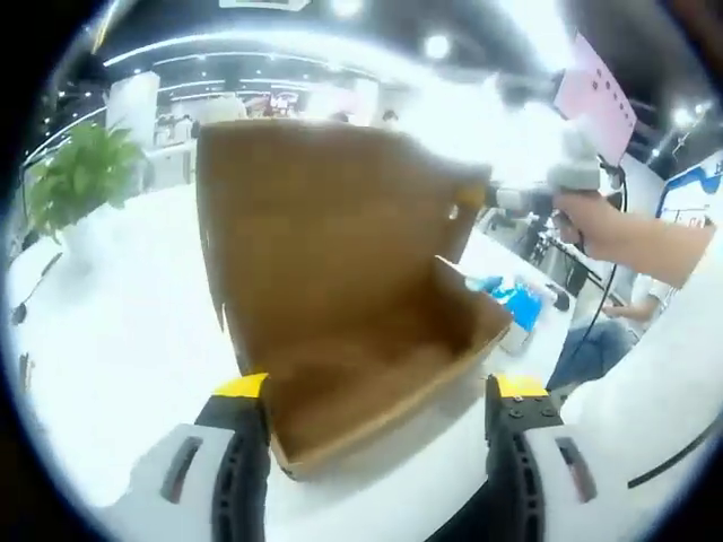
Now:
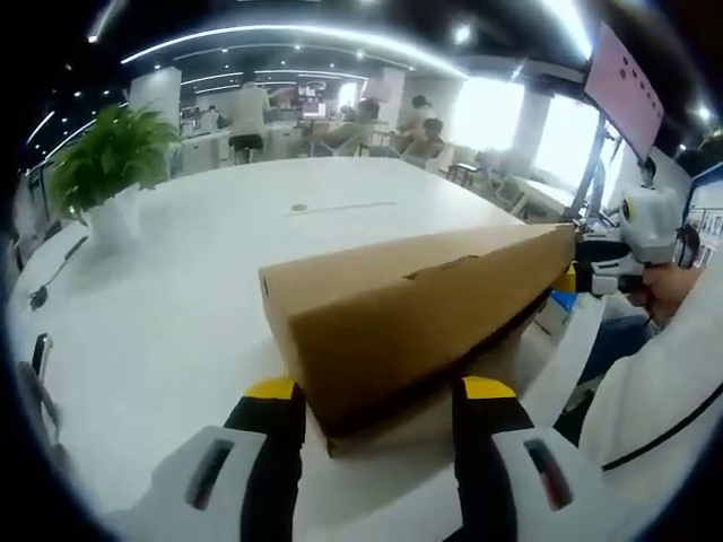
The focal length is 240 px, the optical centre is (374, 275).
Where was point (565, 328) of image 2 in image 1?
[526, 347]
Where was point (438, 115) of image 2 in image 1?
[408, 128]
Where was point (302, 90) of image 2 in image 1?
[274, 102]
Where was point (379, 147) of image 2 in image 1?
hidden
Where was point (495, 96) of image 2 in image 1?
[466, 108]
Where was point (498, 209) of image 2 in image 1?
hidden
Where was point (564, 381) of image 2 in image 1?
hidden
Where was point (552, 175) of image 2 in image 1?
hidden
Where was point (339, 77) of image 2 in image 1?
[311, 88]
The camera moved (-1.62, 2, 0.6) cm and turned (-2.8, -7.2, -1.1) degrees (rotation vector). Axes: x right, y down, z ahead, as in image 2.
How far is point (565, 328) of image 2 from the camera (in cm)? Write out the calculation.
Same point in image 1: (526, 347)
Lens distortion: too large to triangulate
Estimated depth ≈ 31.8 cm
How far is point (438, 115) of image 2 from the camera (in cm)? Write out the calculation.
Same point in image 1: (408, 128)
Lens distortion: too large to triangulate
Estimated depth ≈ 347.6 cm
